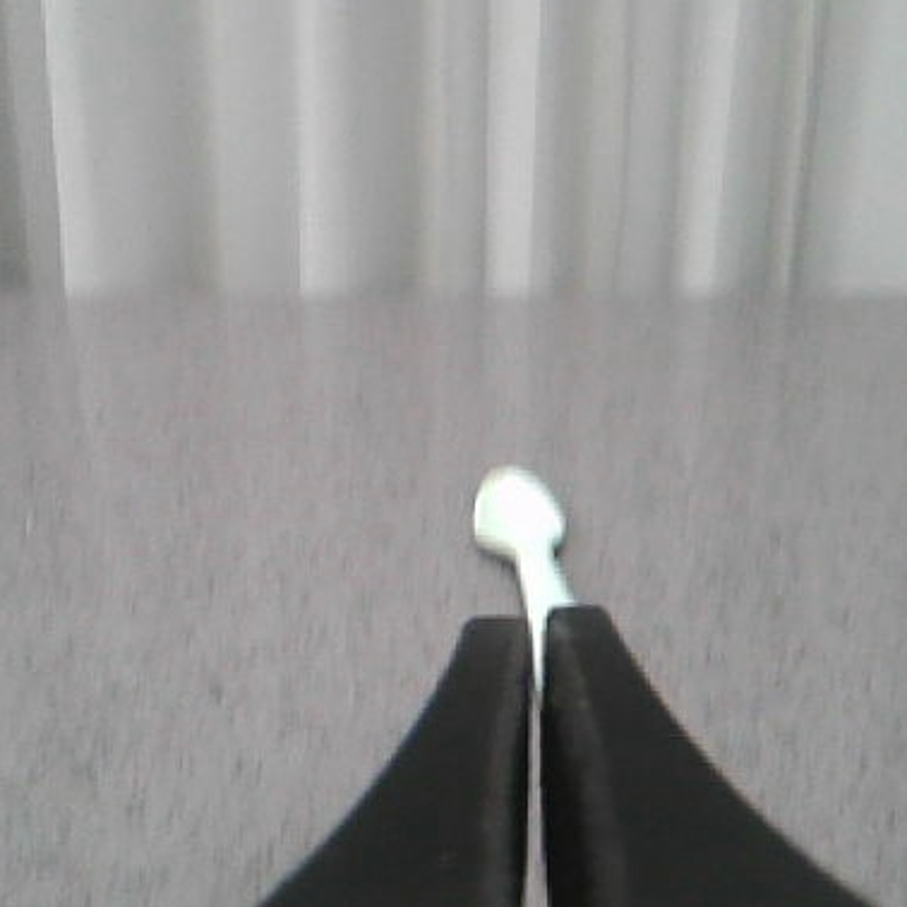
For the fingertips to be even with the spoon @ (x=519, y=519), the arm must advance 284 mm.
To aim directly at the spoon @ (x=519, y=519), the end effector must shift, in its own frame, down.
